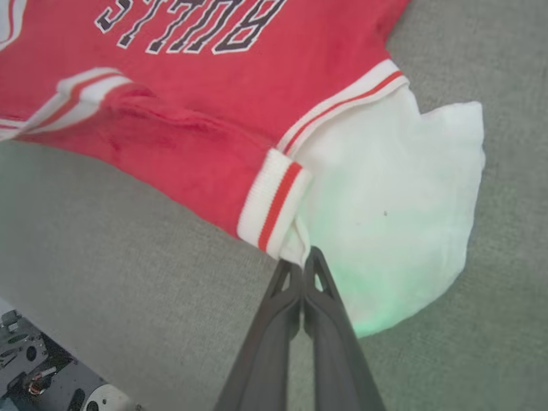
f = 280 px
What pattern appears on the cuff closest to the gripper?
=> The cuff has a red stripe running between white bands.
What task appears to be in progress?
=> Handling or folding clothing.
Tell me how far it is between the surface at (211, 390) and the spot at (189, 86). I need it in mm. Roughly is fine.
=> 207 millimeters
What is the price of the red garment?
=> The photo cannot show that.
